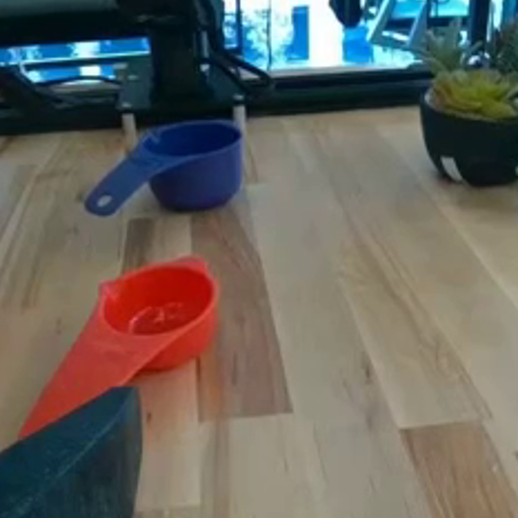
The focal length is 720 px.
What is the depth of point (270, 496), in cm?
29.0
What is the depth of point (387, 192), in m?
0.547
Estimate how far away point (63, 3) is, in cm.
102.3
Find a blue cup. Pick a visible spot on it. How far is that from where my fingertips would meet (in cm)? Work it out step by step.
Where the fingertips would meet: at (341, 414), depth ≈ 10.9 cm
Blue cup: at (205, 156), depth ≈ 50.1 cm
Ahead = object depth - fingertip depth = 50.1 - 10.9 = 39.2 cm
Right of the fingertips ≈ -5.6 cm
Down from the fingertips ≈ -11.2 cm
Straight-line distance = √(ahead² + right² + down²) = √(39.2² + (-5.6)² + (-11.2)²) = 41.2 cm
